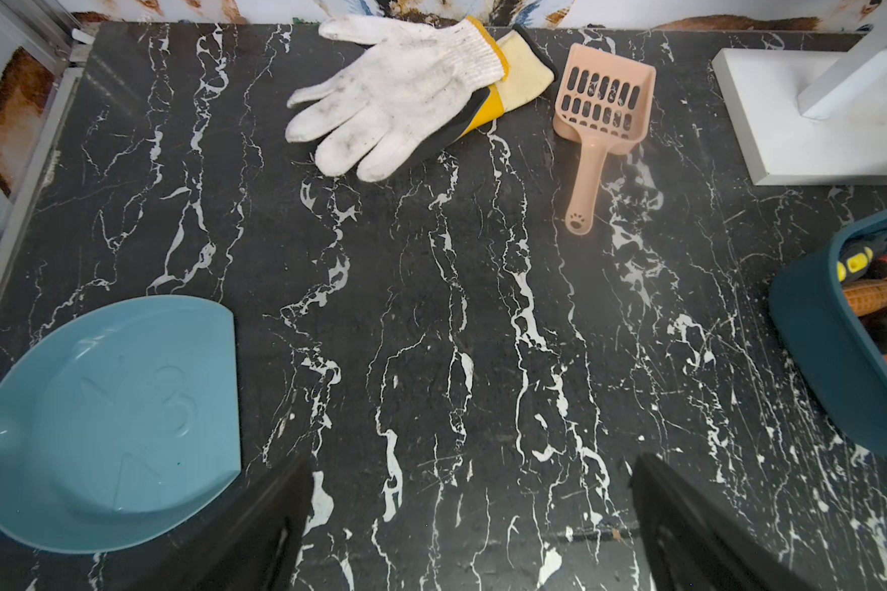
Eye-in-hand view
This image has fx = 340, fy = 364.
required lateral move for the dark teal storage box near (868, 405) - right
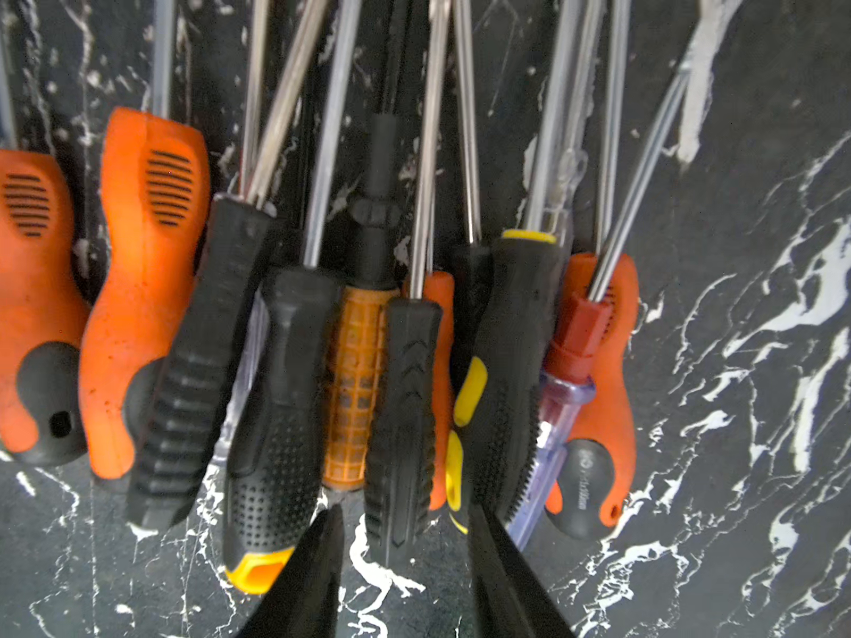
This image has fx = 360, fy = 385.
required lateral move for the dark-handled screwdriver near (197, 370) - left
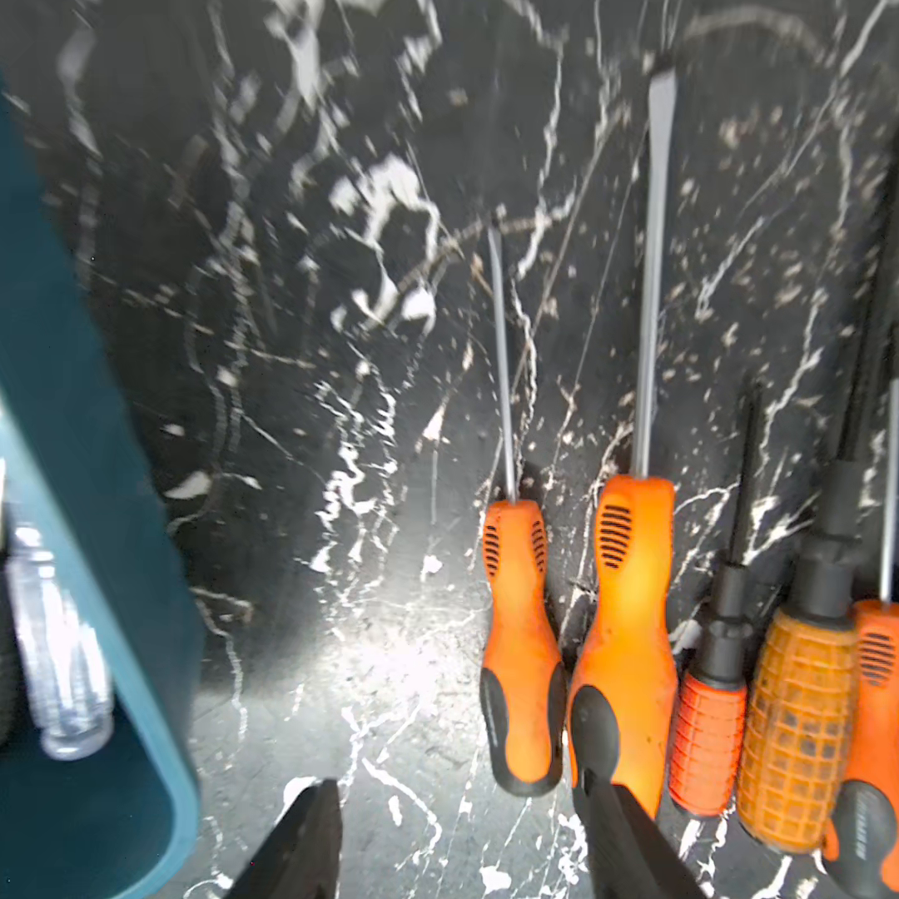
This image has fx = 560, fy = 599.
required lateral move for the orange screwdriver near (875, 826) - right
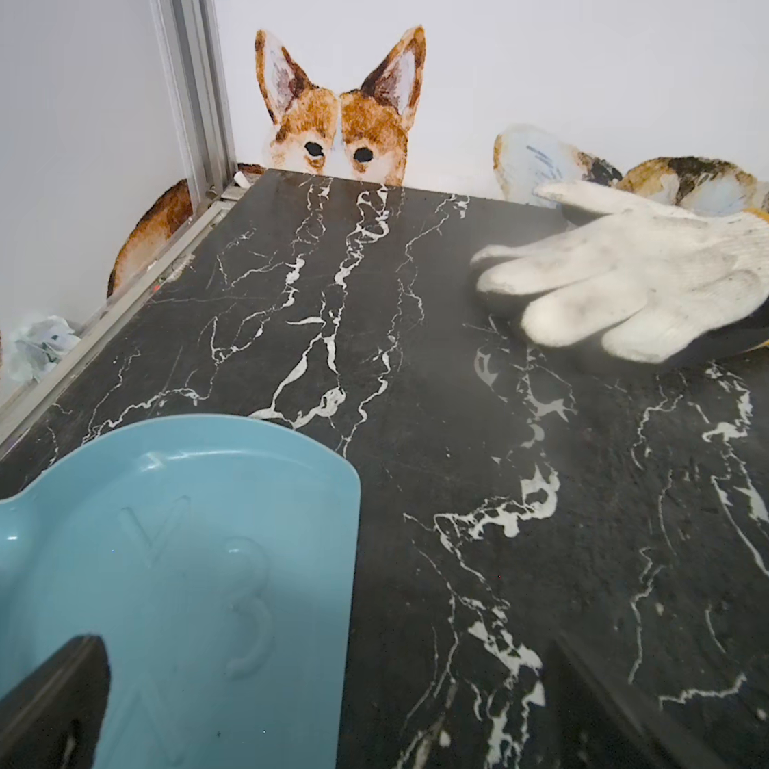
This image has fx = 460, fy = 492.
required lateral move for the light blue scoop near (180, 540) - left
